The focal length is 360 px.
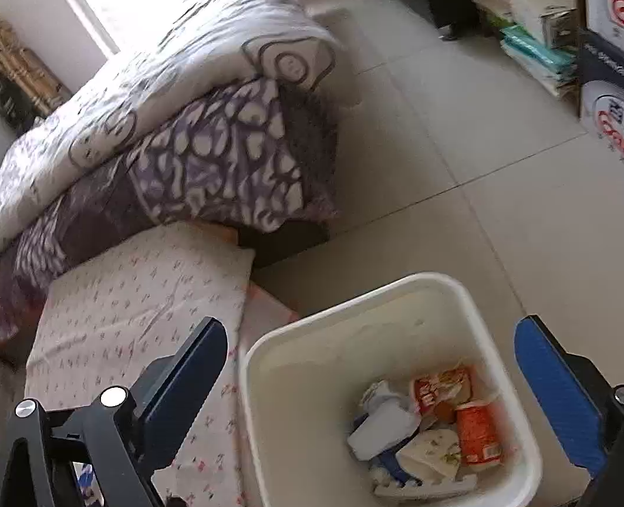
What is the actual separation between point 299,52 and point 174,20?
1039 millimetres

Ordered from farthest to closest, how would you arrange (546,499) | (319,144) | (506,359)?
(319,144), (506,359), (546,499)

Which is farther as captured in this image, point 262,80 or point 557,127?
point 557,127

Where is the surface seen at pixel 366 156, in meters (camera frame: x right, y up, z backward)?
(0.124, 0.226, -0.817)

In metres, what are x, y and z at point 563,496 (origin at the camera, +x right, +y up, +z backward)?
(0.316, -0.346, -0.319)

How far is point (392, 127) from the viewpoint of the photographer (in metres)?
0.83

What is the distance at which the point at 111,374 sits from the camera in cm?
43.4

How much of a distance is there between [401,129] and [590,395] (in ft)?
2.75

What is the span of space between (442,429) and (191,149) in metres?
0.53

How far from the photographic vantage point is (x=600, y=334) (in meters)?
0.40

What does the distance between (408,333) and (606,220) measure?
0.43 meters

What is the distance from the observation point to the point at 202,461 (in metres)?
0.31

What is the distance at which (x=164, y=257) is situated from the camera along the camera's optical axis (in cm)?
51.0

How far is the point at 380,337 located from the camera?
1.213 feet

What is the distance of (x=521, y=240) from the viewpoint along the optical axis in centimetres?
54.1

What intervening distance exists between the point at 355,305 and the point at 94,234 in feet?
1.75

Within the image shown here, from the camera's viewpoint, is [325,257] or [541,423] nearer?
[541,423]

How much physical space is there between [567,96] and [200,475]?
0.95 meters

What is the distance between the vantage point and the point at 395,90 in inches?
35.80

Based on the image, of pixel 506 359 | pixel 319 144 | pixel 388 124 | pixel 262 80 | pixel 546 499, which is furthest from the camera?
pixel 388 124

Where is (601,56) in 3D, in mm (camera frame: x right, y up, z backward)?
(476, 330, -393)

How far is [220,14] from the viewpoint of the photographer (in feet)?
2.46

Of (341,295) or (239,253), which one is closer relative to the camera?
(239,253)
